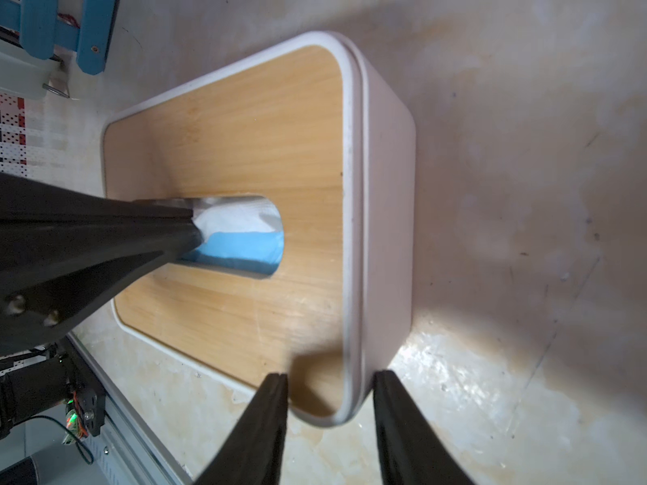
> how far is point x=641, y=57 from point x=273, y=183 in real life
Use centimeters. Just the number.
13.1
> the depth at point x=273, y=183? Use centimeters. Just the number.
9.8
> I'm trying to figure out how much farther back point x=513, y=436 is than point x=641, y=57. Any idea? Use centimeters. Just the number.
2.9
